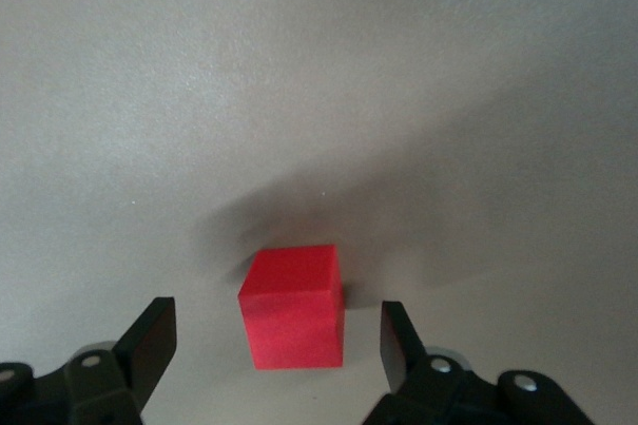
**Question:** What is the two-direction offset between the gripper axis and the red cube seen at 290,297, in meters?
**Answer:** Right 0.005 meters, up 0.017 meters.

